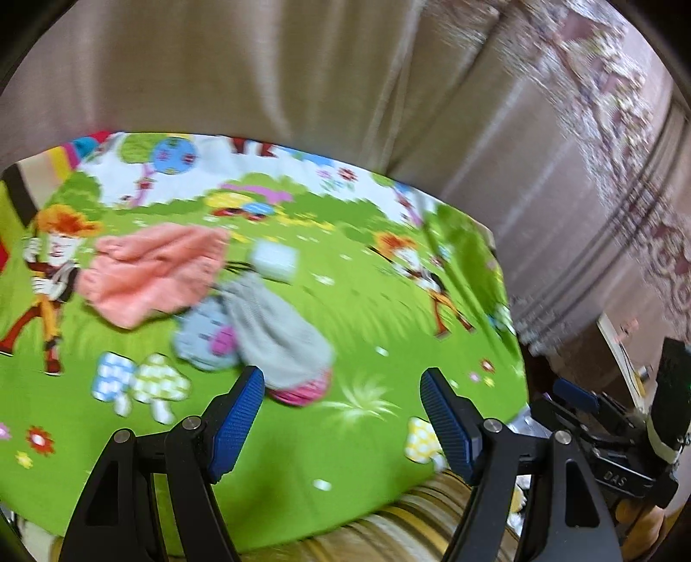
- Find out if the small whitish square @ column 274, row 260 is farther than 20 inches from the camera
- no
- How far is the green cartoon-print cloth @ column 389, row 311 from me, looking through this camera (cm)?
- Close to 38.0 centimeters.
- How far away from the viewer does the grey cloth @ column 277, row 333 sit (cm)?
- I'd estimate 24.7 centimeters.
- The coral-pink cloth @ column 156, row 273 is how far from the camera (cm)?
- It's about 23.5 centimeters away.
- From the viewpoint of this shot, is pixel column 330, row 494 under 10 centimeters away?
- no
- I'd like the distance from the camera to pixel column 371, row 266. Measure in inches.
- The depth is 17.2 inches.
